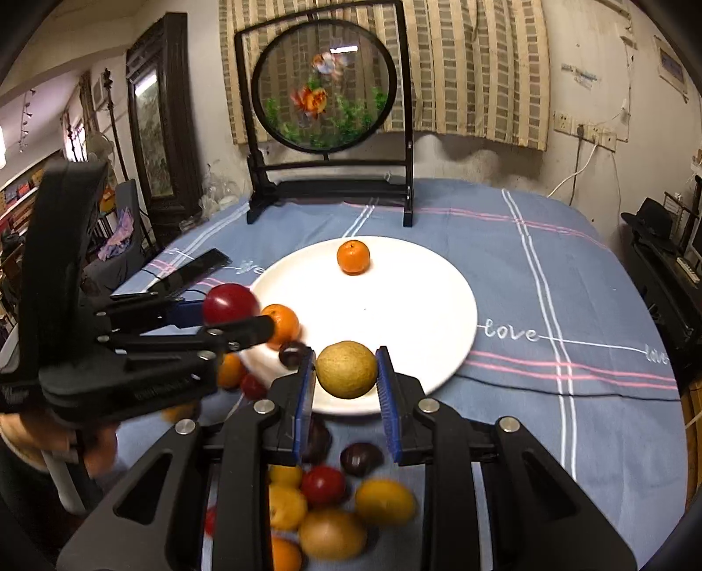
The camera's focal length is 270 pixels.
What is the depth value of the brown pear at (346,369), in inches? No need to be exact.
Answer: approx. 4 inches
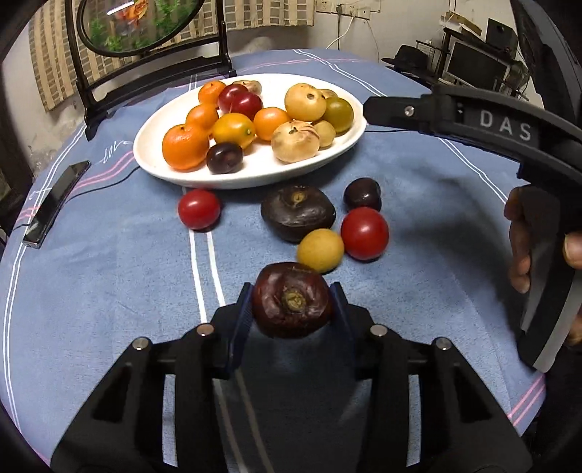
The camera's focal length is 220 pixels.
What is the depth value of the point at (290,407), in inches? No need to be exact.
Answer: approx. 3 inches
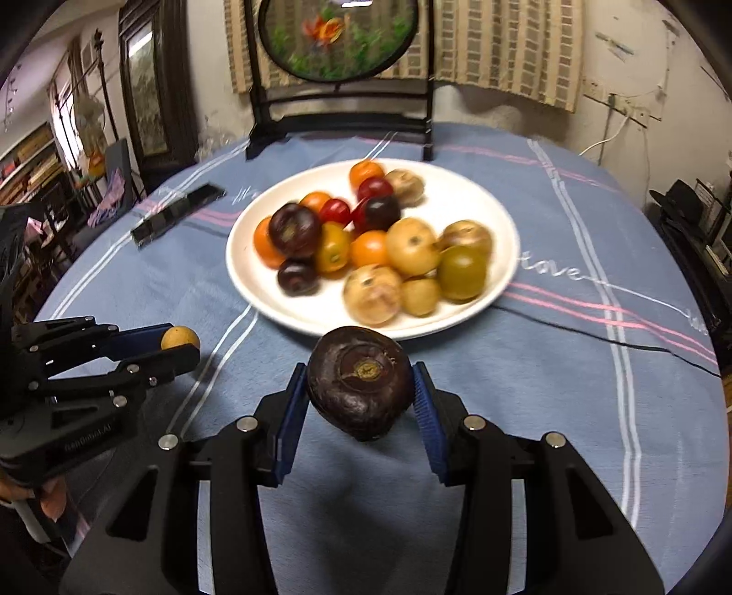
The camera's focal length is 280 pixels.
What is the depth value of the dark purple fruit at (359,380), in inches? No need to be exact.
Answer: approx. 4 inches
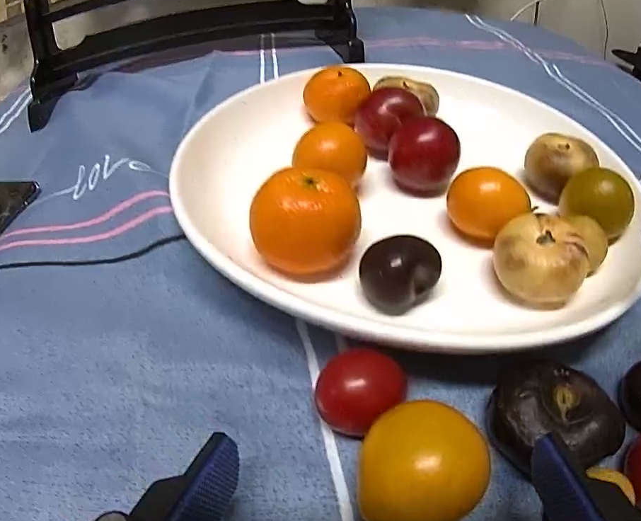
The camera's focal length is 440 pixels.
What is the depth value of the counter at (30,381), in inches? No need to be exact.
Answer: approx. 6 inches
